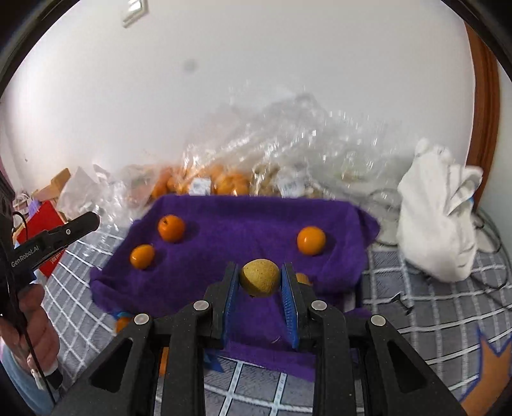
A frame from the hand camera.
In this gripper camera view, is the orange at (312,237) too wide to fit between fingers that open to 0.055 m?
[A] Yes
[B] No

B

Camera directions only: what left/right, up/down and forward/back move takes the orange at (312,237) to the yellow fruit at (260,276)?
[A] right by 0.06 m / down by 0.01 m / back by 0.11 m
[B] left by 0.06 m / down by 0.01 m / back by 0.11 m

B

Toward the yellow fruit at (260,276): does the purple towel at (240,230) go closer to the camera or farther from the camera?
[A] closer
[B] farther

A

